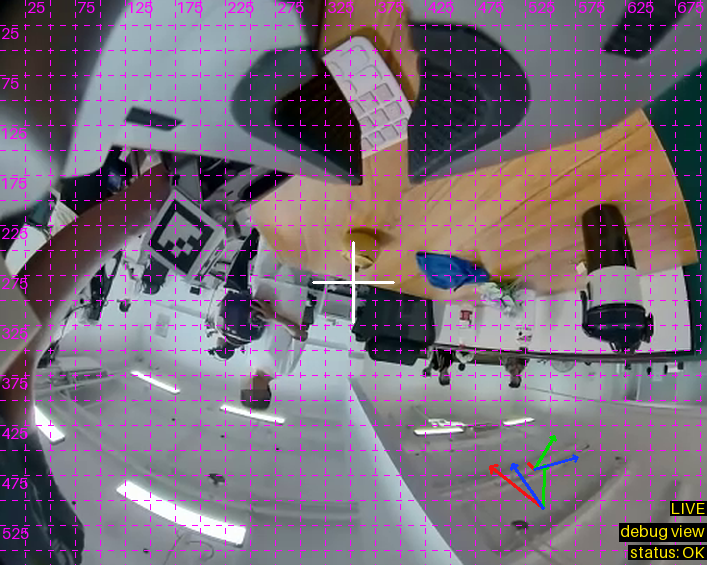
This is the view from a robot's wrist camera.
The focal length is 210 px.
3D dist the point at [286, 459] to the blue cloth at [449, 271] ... 13.3 ft
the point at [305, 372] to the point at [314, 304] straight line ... 5.2 ft
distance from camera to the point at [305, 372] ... 15.2 ft
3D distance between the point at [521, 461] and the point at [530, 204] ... 17.3 ft
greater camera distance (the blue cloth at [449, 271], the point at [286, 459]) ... the point at [286, 459]
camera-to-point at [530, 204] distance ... 0.8 ft
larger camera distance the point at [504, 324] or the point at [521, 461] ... the point at [521, 461]
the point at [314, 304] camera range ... 16.0 ft
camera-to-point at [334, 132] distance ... 0.3 ft
